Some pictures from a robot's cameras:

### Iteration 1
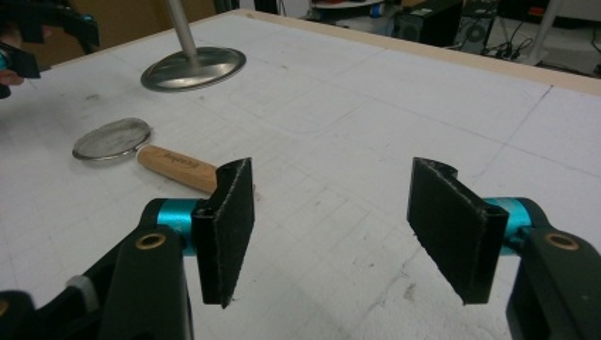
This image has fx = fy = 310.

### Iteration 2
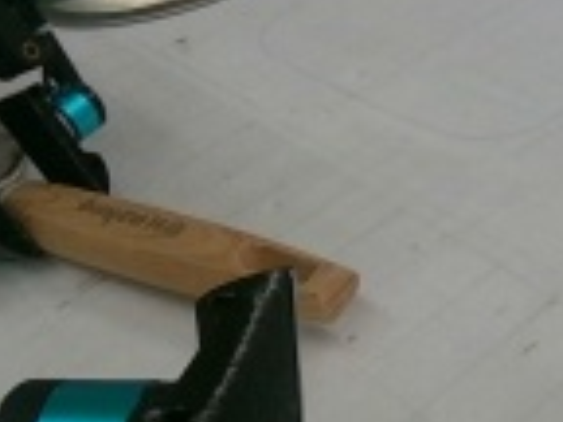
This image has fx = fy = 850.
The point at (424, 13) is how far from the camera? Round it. around 0.34 m
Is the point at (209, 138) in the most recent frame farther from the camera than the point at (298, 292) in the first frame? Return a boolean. true
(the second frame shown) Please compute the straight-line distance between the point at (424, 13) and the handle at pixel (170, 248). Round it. around 0.17 m
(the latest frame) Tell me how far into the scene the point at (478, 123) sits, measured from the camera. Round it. around 0.27 m
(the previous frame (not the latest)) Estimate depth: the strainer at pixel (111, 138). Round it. around 0.32 m
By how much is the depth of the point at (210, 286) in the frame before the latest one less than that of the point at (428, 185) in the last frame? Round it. 0.18 m
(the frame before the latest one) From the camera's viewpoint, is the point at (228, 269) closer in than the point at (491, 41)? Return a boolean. true
